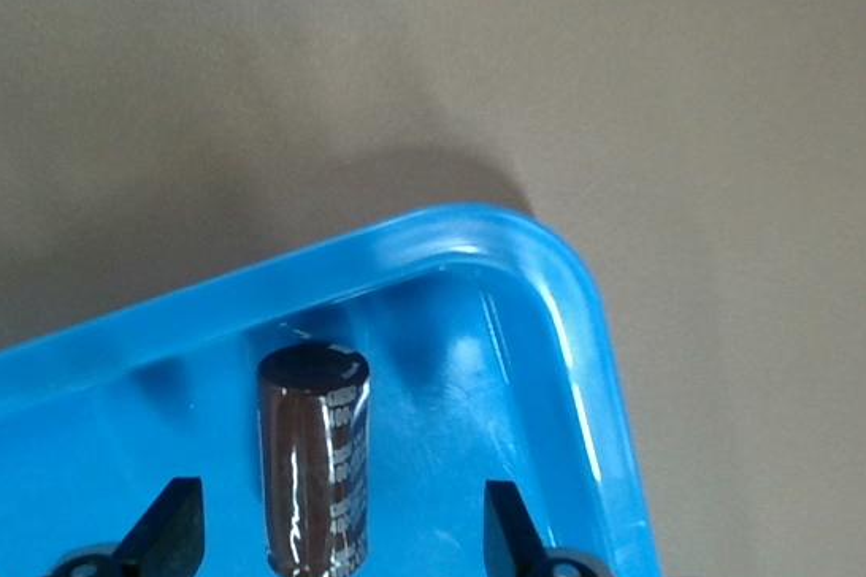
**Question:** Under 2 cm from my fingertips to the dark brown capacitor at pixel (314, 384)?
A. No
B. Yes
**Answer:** A. No

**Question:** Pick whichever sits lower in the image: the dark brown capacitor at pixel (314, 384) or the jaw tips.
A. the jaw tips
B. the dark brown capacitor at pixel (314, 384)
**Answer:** A. the jaw tips

